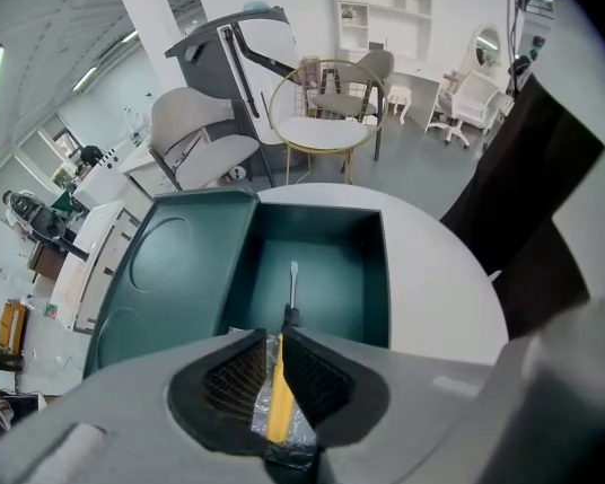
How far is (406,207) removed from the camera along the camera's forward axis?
0.225m

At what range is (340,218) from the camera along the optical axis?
0.164 metres

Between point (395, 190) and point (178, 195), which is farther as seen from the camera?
point (395, 190)

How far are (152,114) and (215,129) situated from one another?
1.272 feet

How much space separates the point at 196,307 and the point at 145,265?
0.273 ft

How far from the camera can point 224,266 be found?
0.123m

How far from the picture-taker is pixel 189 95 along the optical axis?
0.625m

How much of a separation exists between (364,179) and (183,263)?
50.57 inches

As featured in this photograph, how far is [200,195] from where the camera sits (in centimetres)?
15.5

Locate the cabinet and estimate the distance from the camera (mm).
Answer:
(168, 288), 115 mm

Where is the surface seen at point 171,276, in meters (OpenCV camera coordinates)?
(-0.113, 0.031, 0.120)

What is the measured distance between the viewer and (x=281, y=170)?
124.7 cm

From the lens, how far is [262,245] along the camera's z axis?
0.193m

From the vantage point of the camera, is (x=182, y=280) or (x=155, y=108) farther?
(x=155, y=108)

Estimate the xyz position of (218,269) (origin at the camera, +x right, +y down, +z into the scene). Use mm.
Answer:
(-66, 22, 123)

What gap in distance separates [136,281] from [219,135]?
3.725 feet

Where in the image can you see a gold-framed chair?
(329, 132)

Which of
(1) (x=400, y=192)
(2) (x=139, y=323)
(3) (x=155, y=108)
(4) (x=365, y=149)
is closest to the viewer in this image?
(2) (x=139, y=323)

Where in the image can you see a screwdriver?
(279,394)

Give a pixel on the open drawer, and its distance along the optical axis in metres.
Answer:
(347, 267), 0.183 metres

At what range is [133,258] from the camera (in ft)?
0.424
